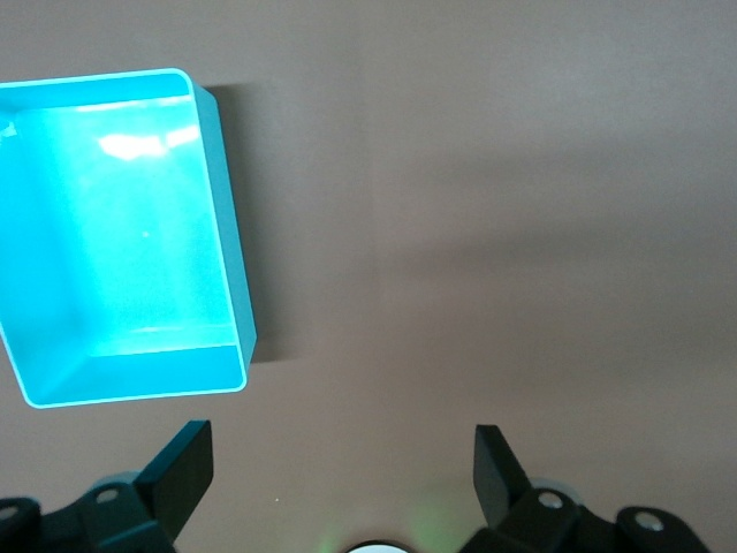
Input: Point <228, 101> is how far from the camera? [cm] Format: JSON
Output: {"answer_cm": 48.8}
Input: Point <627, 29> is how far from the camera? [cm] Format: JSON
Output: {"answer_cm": 47.8}
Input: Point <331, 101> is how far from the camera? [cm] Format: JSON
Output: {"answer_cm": 49.1}
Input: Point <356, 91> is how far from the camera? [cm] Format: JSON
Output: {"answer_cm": 48.9}
